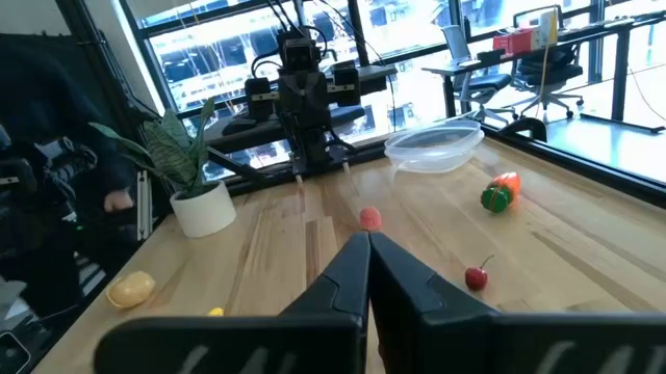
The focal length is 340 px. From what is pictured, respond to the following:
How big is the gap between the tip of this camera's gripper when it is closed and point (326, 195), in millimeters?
554

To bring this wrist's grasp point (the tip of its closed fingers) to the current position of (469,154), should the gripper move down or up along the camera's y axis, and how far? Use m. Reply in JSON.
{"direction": "up", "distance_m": 0.090}

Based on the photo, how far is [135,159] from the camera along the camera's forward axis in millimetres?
630

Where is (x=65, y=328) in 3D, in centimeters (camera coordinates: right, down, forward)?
(-36.2, 18.5, 44.6)

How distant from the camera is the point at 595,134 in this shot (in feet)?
9.21

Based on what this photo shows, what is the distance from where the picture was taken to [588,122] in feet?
10.18

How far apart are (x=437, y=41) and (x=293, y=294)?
137.50 inches

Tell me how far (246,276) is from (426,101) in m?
3.27

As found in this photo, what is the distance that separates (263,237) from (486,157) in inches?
17.33

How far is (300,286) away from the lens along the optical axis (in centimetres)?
40.8

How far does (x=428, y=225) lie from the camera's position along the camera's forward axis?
18.23 inches

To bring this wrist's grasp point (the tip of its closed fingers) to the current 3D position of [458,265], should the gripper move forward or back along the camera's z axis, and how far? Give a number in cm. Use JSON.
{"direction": "forward", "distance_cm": 26.3}

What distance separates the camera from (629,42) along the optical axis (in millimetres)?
2761

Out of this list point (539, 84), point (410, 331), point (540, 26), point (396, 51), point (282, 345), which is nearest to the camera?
point (282, 345)

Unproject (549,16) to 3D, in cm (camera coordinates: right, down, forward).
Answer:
(148.9, -121.4, 234.4)

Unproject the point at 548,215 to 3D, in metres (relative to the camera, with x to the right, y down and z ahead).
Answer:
(0.264, 0.032, 0.420)

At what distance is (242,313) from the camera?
38.7 cm

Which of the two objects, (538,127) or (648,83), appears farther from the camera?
(648,83)

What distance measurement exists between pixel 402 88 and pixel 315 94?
301.8 cm

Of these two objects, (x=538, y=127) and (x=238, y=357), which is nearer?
(x=238, y=357)

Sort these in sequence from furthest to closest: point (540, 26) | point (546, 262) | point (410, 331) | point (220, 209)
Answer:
1. point (540, 26)
2. point (220, 209)
3. point (546, 262)
4. point (410, 331)

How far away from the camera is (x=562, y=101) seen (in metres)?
3.34

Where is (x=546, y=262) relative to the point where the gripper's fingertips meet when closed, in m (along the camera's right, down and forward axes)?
(0.205, 0.056, 0.236)

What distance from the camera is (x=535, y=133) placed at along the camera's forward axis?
670 mm

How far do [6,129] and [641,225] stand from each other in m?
1.21

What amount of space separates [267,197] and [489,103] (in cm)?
327.9

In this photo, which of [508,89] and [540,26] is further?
[508,89]
